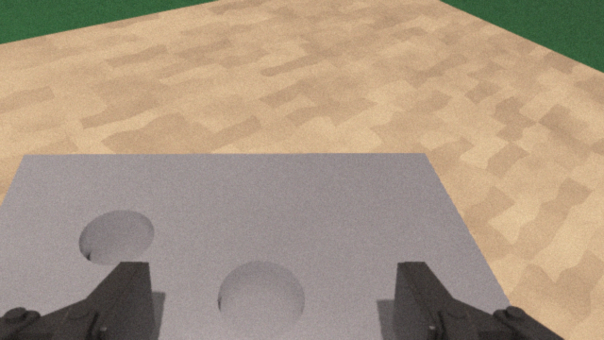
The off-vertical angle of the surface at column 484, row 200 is 90°.
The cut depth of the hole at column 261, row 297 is 1 cm.
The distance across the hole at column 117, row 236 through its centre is 3 cm.
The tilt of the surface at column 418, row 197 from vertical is 90°.
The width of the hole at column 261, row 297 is 3 cm.
